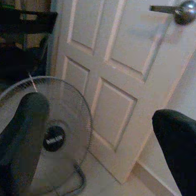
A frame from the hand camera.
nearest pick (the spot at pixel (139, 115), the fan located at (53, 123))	The fan located at (53, 123).
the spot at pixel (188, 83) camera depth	67.3 centimetres.
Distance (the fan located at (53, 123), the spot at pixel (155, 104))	38.8 centimetres.
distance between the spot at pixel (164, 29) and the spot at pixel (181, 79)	21.6 centimetres.
